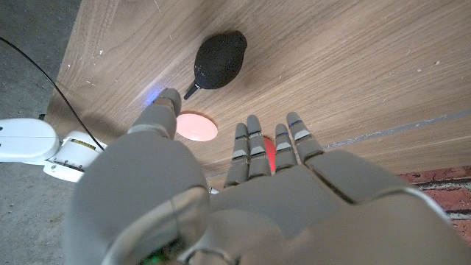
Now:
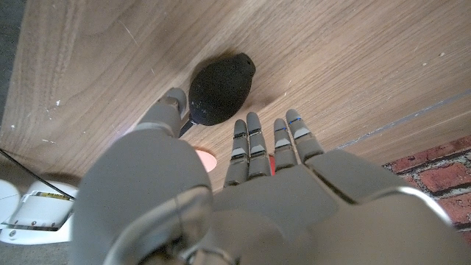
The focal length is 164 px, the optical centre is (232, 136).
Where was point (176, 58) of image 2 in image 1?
[189, 29]
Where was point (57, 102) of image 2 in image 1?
[100, 51]
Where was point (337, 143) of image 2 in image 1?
[333, 139]
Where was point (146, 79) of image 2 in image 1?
[165, 43]
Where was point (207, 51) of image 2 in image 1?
[214, 27]
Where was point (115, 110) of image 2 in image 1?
[140, 66]
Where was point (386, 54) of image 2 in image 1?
[377, 54]
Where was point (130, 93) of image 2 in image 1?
[152, 53]
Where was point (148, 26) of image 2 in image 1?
[169, 0]
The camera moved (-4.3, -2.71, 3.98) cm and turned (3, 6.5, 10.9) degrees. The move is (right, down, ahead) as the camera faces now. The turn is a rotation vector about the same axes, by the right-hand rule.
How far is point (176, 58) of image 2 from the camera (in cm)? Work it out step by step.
Match in image 1: (189, 29)
Lens distortion: small, but non-square pixels can throw off triangulation
Depth by eye ≈ 16.4 cm
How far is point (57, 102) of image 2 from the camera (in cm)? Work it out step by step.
Match in image 1: (100, 51)
Lens distortion: small, but non-square pixels can throw off triangulation
Depth by eye ≈ 18.4 cm
